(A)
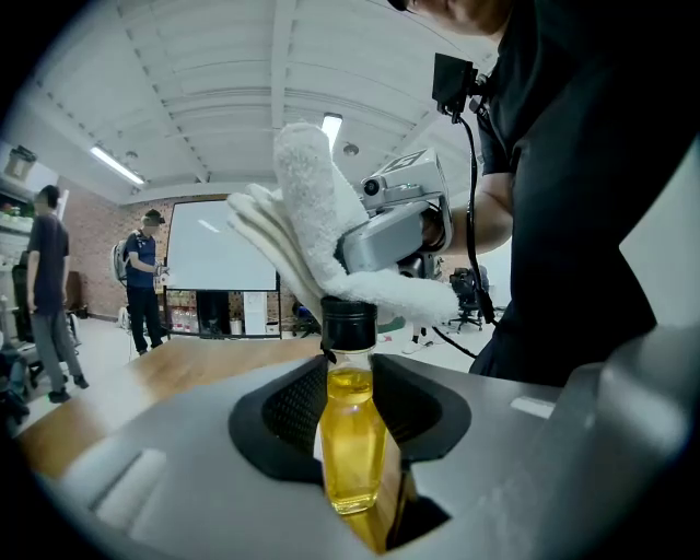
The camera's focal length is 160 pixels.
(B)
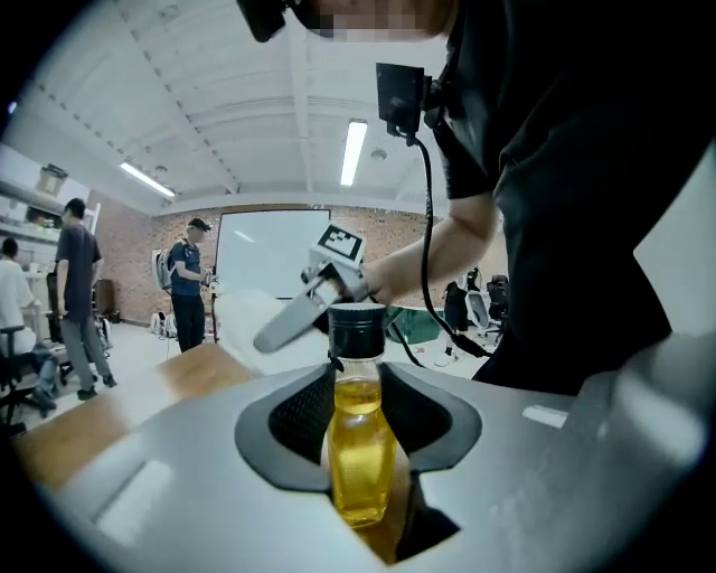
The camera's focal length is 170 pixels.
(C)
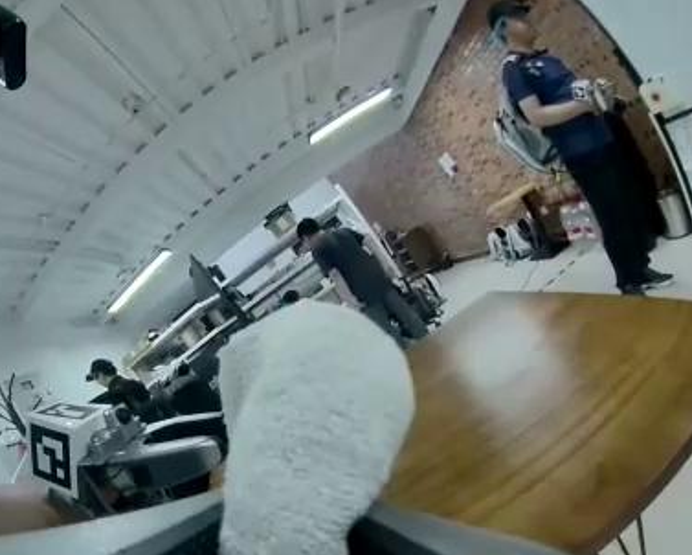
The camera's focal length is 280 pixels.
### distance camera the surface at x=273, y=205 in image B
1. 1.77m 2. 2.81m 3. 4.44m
2

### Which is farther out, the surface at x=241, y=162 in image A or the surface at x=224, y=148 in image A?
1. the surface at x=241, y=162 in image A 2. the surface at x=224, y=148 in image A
1

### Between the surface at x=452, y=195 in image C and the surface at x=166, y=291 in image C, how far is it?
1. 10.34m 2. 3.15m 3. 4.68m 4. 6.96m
3

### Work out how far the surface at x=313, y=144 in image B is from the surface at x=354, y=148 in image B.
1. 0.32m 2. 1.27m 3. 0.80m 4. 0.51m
3

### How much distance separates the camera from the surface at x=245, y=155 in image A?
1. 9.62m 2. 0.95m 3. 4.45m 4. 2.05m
4

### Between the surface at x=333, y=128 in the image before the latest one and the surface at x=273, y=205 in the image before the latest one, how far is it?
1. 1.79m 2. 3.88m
1

